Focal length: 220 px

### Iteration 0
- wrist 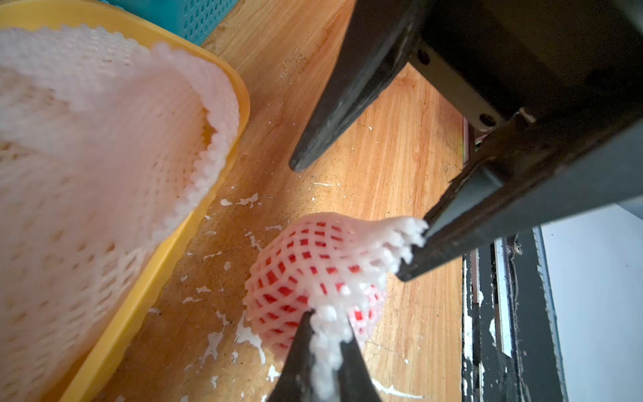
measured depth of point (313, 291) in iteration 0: 3.3 inches

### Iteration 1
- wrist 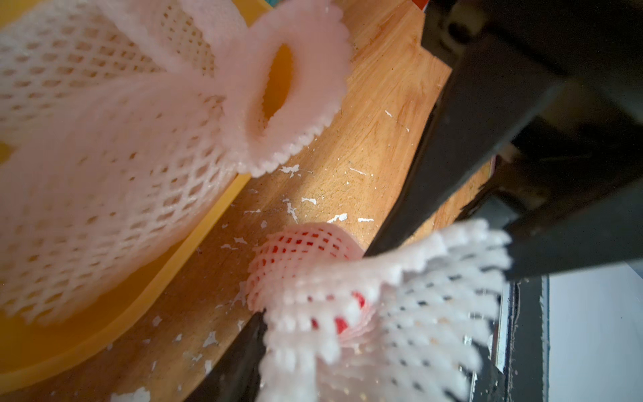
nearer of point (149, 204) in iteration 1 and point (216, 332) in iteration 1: point (149, 204) in iteration 1
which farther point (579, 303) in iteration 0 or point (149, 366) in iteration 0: point (579, 303) in iteration 0
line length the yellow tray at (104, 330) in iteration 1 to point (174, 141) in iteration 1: 2.9 inches
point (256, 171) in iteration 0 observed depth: 8.7 inches
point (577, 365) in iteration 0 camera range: 9.6 inches
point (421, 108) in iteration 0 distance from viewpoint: 13.8 inches
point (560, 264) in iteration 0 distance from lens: 11.9 inches
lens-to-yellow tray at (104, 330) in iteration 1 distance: 3.4 inches
